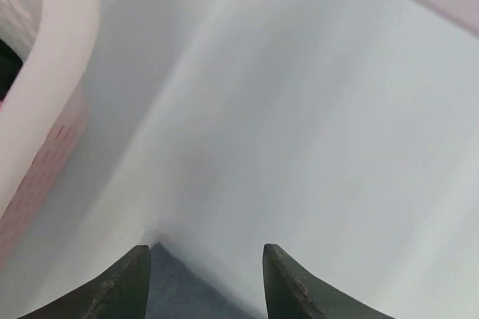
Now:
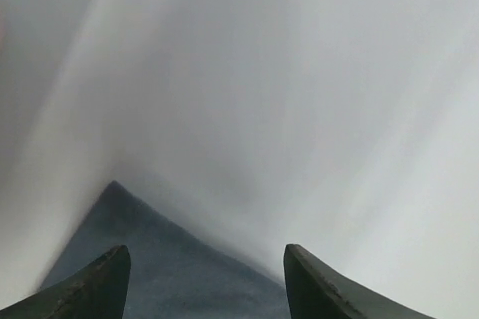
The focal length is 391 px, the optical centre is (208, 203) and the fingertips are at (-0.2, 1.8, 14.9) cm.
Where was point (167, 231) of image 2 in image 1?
[200, 289]
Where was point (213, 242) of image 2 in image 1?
[240, 303]
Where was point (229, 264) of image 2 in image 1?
out of view
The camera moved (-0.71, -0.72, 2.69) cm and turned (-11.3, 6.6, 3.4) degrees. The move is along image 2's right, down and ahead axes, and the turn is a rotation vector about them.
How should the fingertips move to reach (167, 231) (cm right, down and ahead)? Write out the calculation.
In image 1: (200, 289)
Lens distortion: small
Without the rotation = (200, 289) rotated by (11.3, -6.6, -3.4) degrees = (158, 213)
Disparity in y = 213 - 231 = -18 px
Pixels from centre = 213 - 203 = 10 px
Depth = (focal length * move down - pixels from centre * move ahead) / disparity = (391 * (-0.72) - 10 * 2.69) / (-18) = (-281.52 - 26.9) / (-18) = -308.42 / (-18) = 17.1 cm
Right of the camera = (x - centre x) * depth / focal length = (167 - 208) * 17.1 / 391 = -1.8 cm
Down from the camera = (y - centre y) * depth / focal length = (231 - 203) * 17.1 / 391 = 1.2 cm
Offset = (right, down, depth) - fingertips = (-1.8, 1.2, 17.1) - (-0.2, 1.8, 14.9) = (-1.6, -0.6, 2.2) cm
Between the fingers? no
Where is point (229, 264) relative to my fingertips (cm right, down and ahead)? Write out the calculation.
In image 1: out of view, so can't triangulate
Estimated depth: about 16.9 cm
Right of the camera = (x - centre x) * depth / focal length = (229 - 208) * 16.9 / 391 = 0.9 cm
Down from the camera = (y - centre y) * depth / focal length = (264 - 203) * 16.9 / 391 = 2.6 cm
Offset = (right, down, depth) - fingertips = (0.9, 2.6, 16.9) - (-0.2, 1.8, 14.9) = (1.1, 0.8, 2.0) cm
Between the fingers? no
